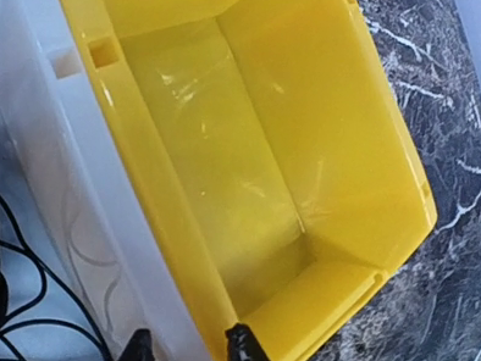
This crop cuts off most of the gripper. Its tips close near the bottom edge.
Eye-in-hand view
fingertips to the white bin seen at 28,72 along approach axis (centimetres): 4.4
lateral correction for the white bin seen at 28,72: left
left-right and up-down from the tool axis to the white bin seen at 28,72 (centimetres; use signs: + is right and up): -4.5, 5.5
